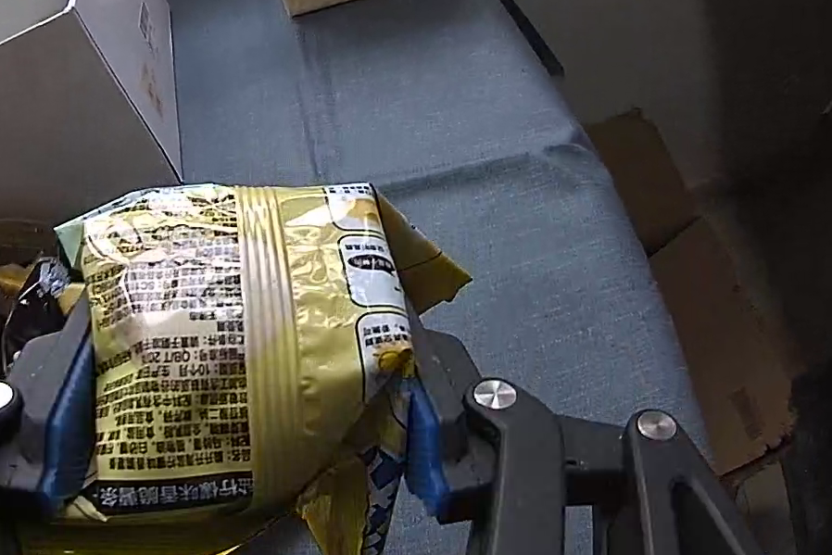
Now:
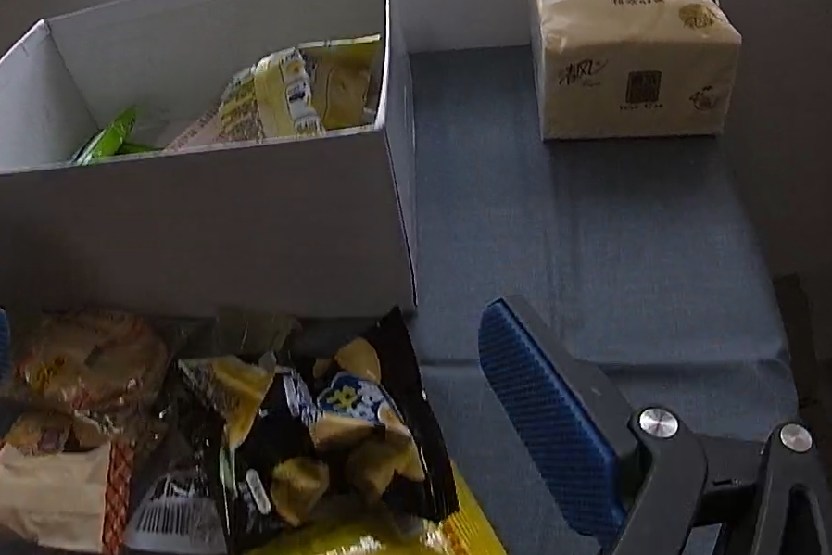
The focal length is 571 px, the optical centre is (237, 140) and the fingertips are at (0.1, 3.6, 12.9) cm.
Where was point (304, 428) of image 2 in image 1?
[53, 299]
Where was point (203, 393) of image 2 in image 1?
out of view
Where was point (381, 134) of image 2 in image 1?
[73, 14]
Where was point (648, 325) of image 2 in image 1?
[414, 144]
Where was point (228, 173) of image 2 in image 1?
out of view
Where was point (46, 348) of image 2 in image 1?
out of view
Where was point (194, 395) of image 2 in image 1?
out of view
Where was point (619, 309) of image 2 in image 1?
[381, 137]
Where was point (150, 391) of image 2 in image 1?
out of view
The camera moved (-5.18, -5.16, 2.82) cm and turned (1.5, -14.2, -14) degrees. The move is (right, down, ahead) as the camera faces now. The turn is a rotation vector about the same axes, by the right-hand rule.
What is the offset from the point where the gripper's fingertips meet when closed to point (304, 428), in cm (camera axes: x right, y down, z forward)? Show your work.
In image 1: (53, 299)
Lens distortion: too large to triangulate
Depth: about 18.9 cm
Right of the camera: about 2.4 cm
Down from the camera: about 10.5 cm
From the fingertips = (right, down, depth) - fingertips = (2.4, 10.5, 18.9) - (0.1, 3.6, 12.9) = (2.3, 6.9, 6.0) cm
Between the fingers? no
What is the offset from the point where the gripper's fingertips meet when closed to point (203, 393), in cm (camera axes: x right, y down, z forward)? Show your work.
In image 1: out of view, so can't triangulate
Depth: about 22.9 cm
Right of the camera: about -1.5 cm
Down from the camera: about 10.9 cm
From the fingertips = (right, down, depth) - fingertips = (-1.5, 10.9, 22.9) - (0.1, 3.6, 12.9) = (-1.6, 7.3, 10.0) cm
Between the fingers? no
